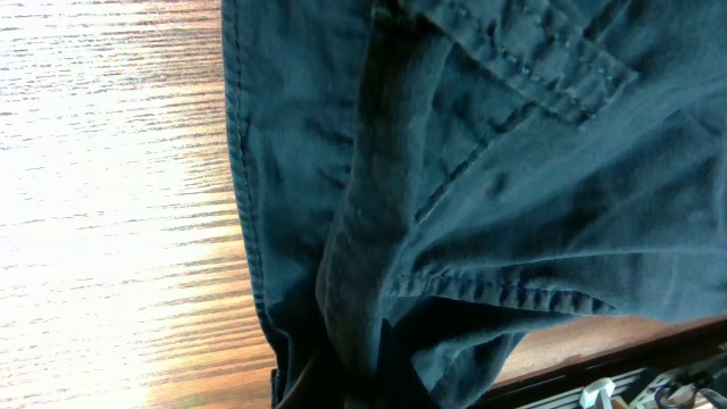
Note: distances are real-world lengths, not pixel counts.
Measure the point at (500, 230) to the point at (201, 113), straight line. In the real scene, the point at (500, 230) and the point at (201, 113) are separated by 13.1 centimetres, point to point.
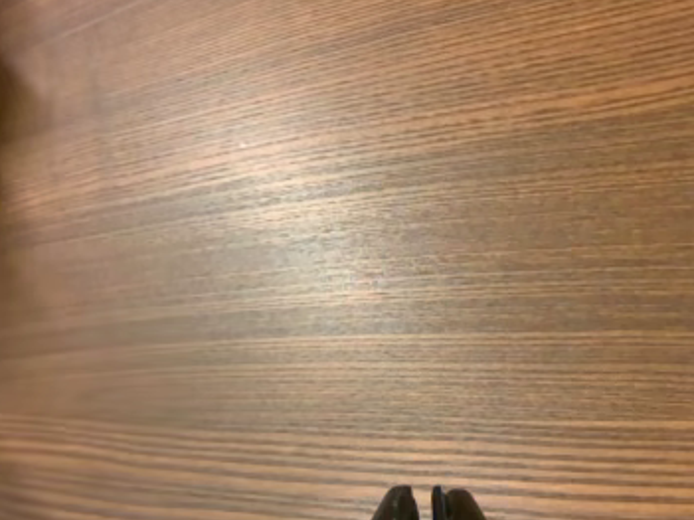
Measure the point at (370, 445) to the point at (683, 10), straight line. In the real scene, the point at (370, 445) and the point at (683, 10) are separated by 22.0 centimetres, point to point.
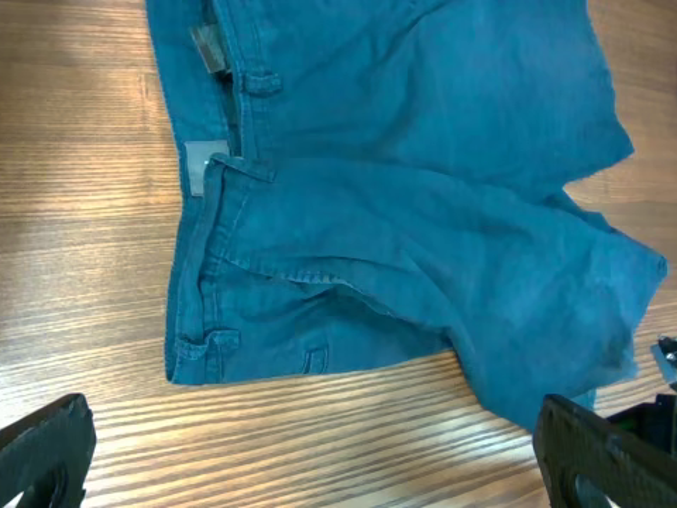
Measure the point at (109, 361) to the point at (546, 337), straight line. In the real scene, the point at (109, 361) and the point at (546, 337) are separated by 34.0 centimetres, point to point.
